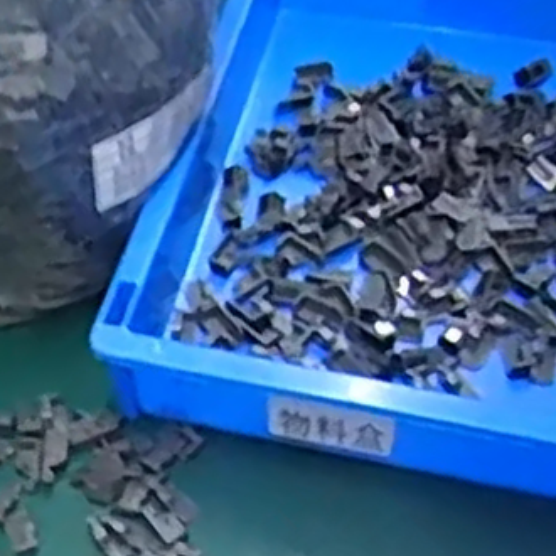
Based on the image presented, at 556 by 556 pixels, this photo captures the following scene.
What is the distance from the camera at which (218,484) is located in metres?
0.446

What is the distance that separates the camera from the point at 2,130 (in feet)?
1.270

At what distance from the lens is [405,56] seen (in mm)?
644

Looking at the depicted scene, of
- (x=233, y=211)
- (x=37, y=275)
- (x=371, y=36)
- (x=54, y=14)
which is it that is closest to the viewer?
(x=54, y=14)

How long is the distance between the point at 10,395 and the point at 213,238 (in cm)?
12.3

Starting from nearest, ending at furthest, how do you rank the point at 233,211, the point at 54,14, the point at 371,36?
1. the point at 54,14
2. the point at 233,211
3. the point at 371,36

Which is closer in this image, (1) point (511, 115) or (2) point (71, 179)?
(2) point (71, 179)

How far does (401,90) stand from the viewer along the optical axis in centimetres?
59.1

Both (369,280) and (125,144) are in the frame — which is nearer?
(125,144)

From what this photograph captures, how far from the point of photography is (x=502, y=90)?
598 mm

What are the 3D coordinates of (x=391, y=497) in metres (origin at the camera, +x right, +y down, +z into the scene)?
(0.048, 0.092, 0.451)

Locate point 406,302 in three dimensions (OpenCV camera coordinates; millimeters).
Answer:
(57, 12, 493)

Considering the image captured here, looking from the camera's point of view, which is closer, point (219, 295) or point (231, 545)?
point (231, 545)

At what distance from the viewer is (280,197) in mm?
537

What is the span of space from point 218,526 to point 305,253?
0.465 ft

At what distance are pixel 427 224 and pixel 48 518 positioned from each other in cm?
22.0

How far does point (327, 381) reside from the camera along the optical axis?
40.5 centimetres

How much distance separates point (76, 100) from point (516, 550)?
9.94 inches

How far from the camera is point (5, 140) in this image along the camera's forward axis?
0.390 m

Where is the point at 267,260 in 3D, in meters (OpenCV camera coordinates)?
(-0.005, -0.008, 0.505)

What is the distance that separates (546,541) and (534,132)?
0.219 m

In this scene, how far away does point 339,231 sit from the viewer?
519mm

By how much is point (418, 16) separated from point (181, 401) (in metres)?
0.290
